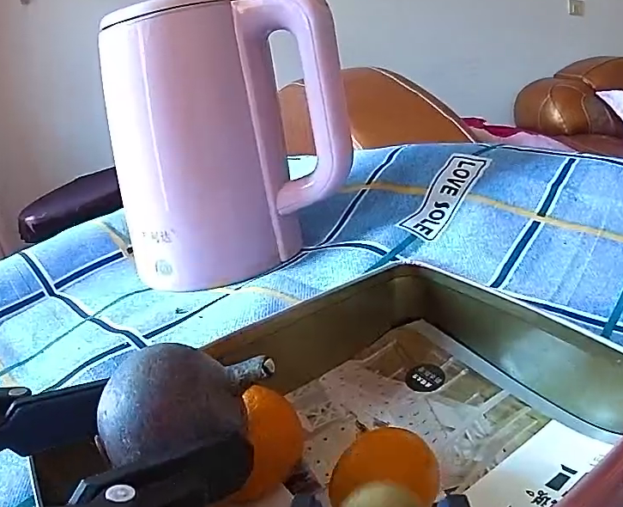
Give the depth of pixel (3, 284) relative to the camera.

approx. 40.1 cm

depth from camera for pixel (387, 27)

approx. 217.7 cm

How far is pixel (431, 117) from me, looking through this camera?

approx. 113.0 cm

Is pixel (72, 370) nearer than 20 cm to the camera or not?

no

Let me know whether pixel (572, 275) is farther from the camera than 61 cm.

no

